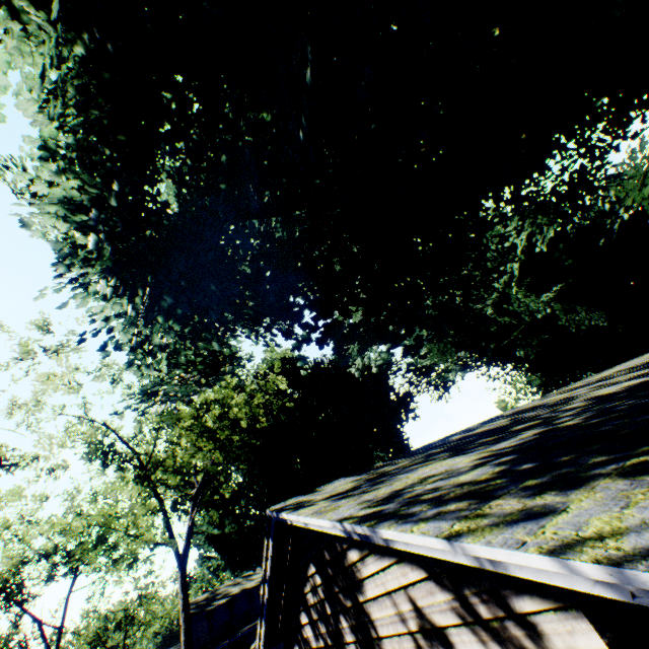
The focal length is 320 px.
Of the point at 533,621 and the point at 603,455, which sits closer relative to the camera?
the point at 533,621

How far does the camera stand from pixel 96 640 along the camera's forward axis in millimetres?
58375

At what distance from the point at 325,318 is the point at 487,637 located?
6.23 metres

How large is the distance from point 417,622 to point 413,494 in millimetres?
1417

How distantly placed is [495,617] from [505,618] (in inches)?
4.8

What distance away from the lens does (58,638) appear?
38312 millimetres

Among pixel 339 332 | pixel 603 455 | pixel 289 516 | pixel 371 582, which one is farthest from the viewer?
pixel 339 332

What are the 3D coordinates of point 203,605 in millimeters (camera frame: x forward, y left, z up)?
(39062, 14587, -33875)

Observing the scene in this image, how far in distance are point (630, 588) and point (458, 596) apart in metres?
2.20

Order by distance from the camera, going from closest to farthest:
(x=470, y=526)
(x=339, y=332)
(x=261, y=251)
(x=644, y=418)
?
1. (x=470, y=526)
2. (x=644, y=418)
3. (x=339, y=332)
4. (x=261, y=251)

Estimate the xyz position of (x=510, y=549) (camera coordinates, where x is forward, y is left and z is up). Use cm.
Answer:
(203, -116, -140)

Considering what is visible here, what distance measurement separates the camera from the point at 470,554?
241 cm

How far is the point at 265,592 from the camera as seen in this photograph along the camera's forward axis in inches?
319

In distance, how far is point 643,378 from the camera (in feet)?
25.5

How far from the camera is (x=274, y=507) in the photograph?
22.1ft

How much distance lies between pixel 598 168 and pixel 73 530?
34.8 meters

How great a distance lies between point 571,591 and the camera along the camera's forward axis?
2354 millimetres

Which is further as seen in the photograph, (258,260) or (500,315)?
(500,315)

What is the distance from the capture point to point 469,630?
319cm

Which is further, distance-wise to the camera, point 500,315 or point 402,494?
point 500,315

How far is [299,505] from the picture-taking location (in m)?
6.03

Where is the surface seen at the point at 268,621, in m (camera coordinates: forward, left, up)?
(8.56, 1.49, -7.83)

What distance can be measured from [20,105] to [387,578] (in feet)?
30.1
